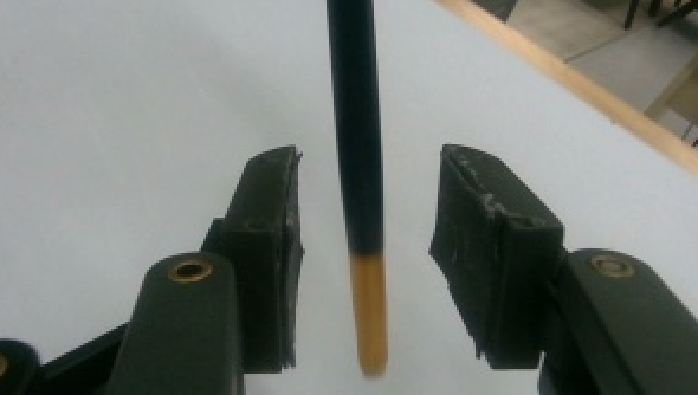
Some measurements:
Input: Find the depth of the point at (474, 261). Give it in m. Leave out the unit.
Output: 0.089
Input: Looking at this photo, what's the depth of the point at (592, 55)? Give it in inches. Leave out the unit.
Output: 96.6
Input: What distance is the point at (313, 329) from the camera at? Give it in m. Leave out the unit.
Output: 0.171
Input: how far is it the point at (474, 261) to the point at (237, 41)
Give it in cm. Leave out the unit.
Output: 22.9
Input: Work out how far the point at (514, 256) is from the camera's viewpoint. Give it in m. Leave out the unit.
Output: 0.079
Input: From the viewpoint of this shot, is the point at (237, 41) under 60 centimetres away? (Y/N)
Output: Y
